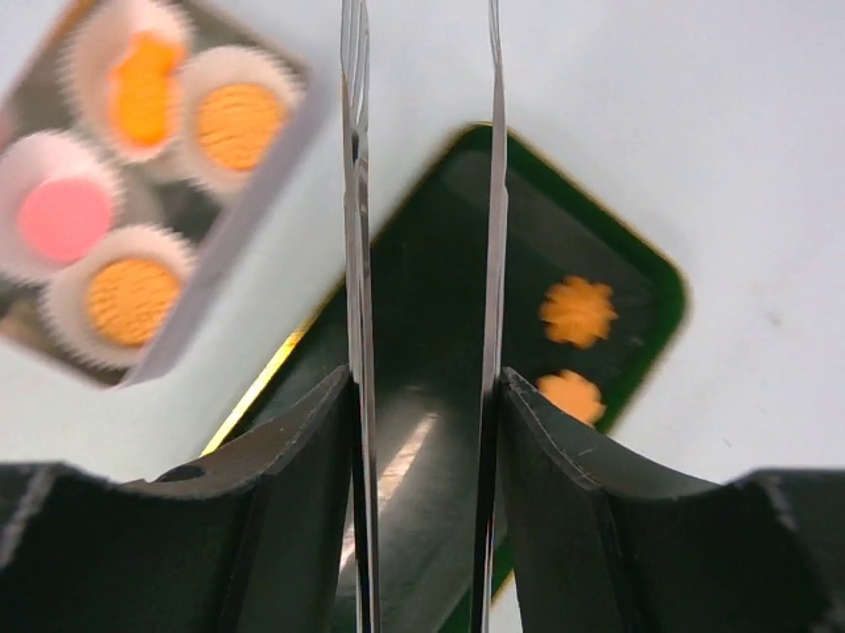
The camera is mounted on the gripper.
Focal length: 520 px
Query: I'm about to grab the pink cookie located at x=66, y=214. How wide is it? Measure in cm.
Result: 4.6cm
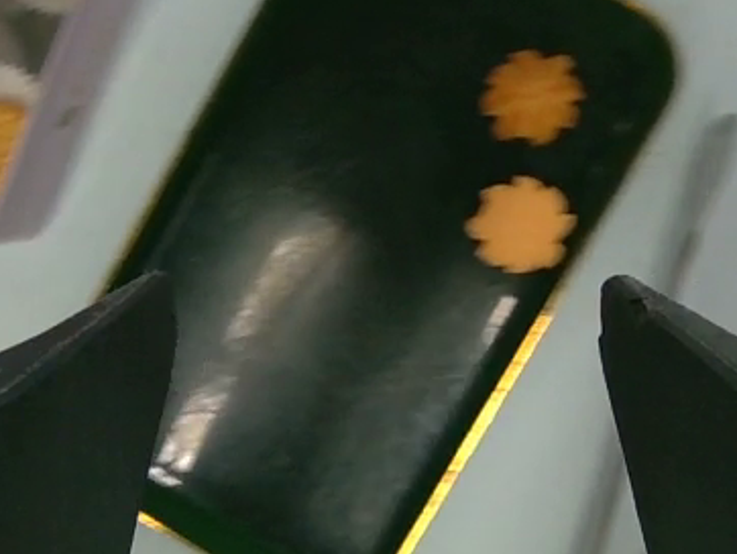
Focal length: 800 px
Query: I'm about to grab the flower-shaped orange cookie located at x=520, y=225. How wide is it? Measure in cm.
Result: 3.9cm
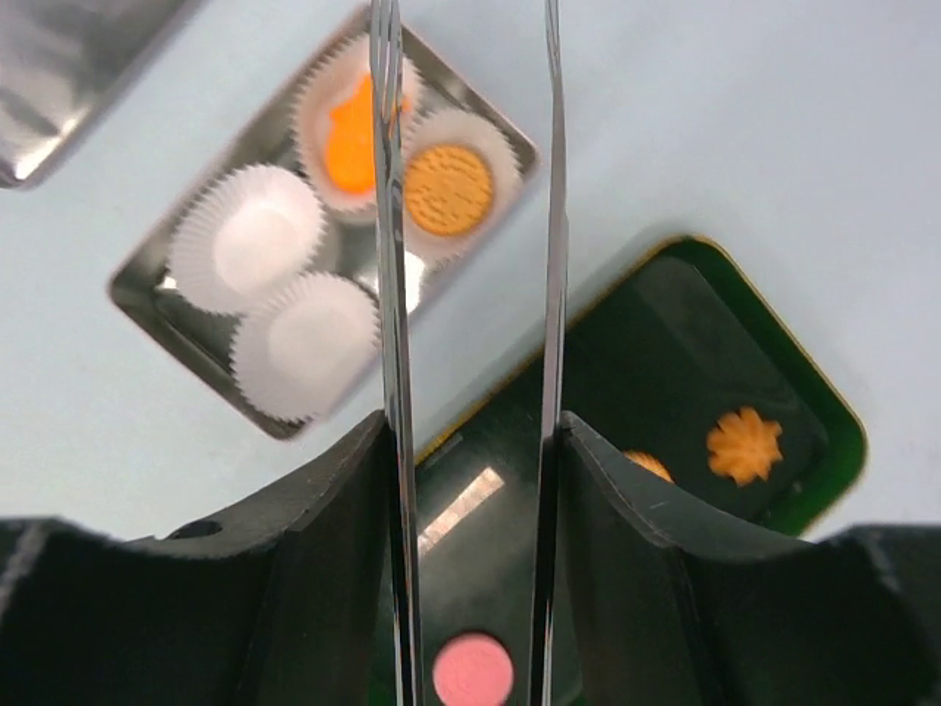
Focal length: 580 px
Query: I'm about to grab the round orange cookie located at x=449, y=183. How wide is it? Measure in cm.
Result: 4.7cm
